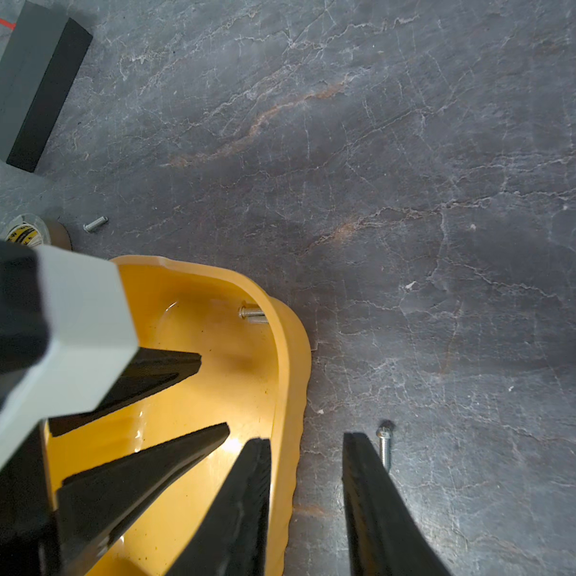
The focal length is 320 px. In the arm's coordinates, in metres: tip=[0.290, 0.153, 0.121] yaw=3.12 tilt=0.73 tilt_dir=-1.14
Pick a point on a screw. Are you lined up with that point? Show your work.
Screw: pixel (385, 433)
Spot straight below the gripper: (374, 402)
Gap right in the picture ≈ 0.007 m
Gap up in the picture ≈ -0.015 m
Picture right, in the arm's axes = (cos(yaw), sin(yaw)) = (cos(3.12), sin(3.12)) = (-1.000, 0.022)
Picture up, in the arm's axes = (-sin(yaw), cos(yaw)) = (-0.022, -1.000)
Move = gap right · picture right + gap up · picture up = 0.007 · (-1.000, 0.022) + (-0.015) · (-0.022, -1.000) = (-0.007, 0.015) m
Goal = tip + move = (0.290, 0.153) + (-0.007, 0.015) = (0.283, 0.168) m
Distance to move = √((-0.007)² + 0.015²) = 0.017 m
Lined up (within 0.02 m)? 0.017 < 0.02, so yes
